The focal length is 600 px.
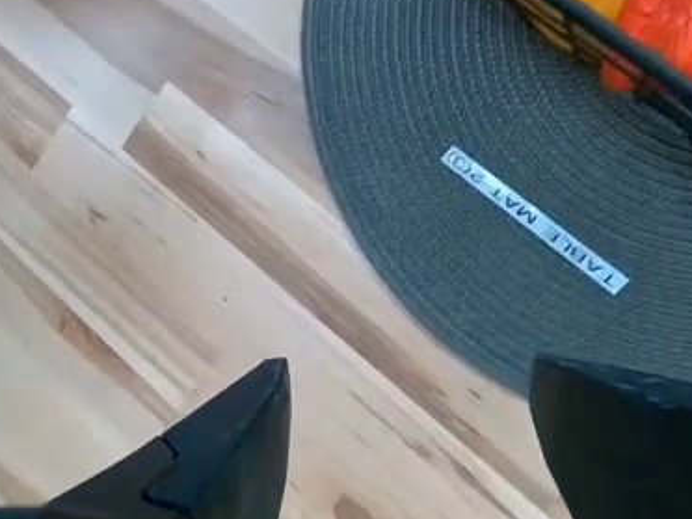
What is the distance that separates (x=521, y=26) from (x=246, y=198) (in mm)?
152

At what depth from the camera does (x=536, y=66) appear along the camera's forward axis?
26.9cm

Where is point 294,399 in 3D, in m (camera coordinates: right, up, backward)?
(-0.025, -0.069, -0.296)

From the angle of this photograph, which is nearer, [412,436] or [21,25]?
[412,436]

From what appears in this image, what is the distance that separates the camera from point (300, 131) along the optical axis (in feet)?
0.98

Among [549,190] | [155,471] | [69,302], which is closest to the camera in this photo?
[155,471]

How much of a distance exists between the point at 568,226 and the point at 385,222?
0.268 feet

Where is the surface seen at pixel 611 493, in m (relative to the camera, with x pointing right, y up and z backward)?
(0.035, -0.031, -0.078)

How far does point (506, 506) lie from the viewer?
26.8 cm

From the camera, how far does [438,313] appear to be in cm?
27.9

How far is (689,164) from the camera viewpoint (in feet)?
0.83

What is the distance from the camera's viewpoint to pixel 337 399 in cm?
29.0

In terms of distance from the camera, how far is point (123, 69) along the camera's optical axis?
12.82 inches

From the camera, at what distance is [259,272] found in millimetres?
302

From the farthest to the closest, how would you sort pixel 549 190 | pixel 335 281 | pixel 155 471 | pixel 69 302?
pixel 69 302, pixel 335 281, pixel 549 190, pixel 155 471

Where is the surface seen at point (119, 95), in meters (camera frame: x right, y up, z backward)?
(-0.120, 0.087, -0.326)

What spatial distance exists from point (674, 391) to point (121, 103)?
1.028ft

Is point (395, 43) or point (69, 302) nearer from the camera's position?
point (395, 43)

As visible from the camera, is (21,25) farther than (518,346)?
Yes

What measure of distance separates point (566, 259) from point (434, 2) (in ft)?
0.43

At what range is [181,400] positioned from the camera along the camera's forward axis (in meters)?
0.31

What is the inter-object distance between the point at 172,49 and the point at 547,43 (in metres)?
0.19

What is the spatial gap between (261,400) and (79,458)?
29.1 centimetres
